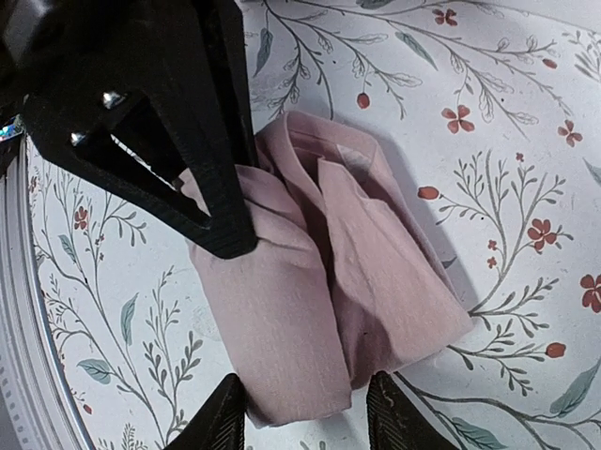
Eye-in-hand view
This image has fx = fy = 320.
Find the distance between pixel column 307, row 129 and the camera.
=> Roughly 122 mm from the viewpoint.
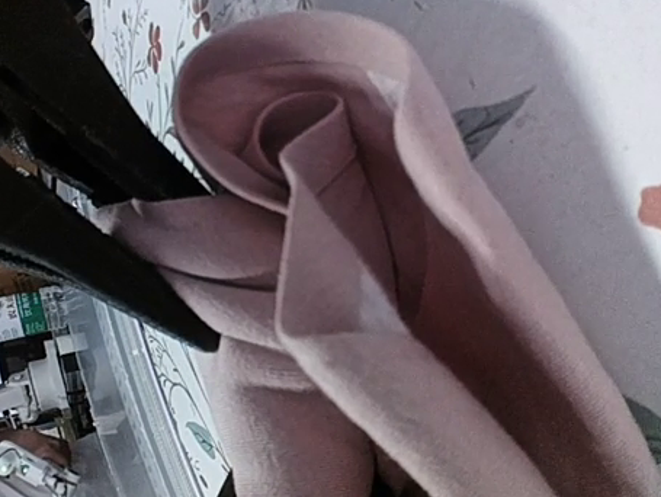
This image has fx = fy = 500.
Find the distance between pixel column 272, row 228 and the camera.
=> Roughly 76 mm from the viewpoint.
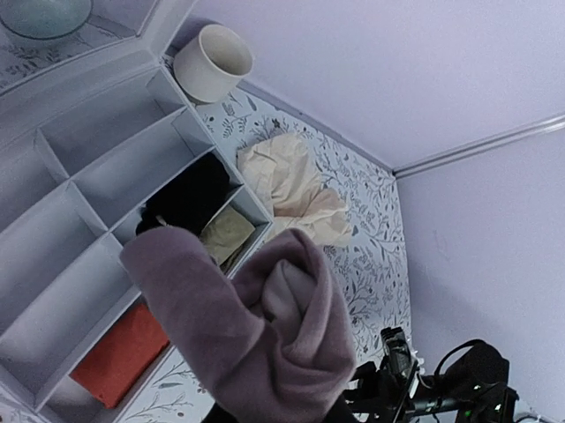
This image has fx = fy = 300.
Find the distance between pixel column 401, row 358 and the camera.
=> Roughly 283 mm from the viewpoint.
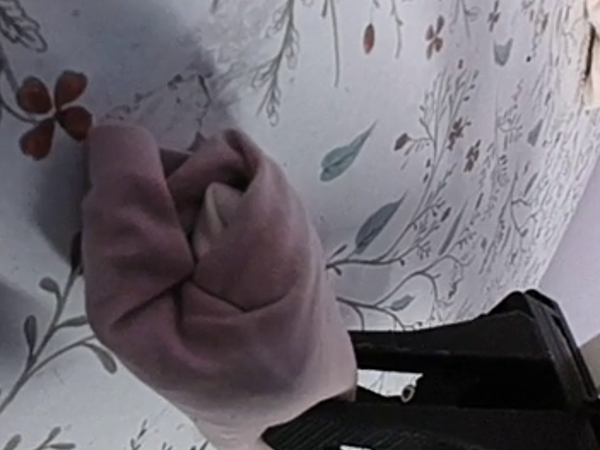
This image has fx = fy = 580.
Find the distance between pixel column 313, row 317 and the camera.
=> Roughly 99 mm from the viewpoint.
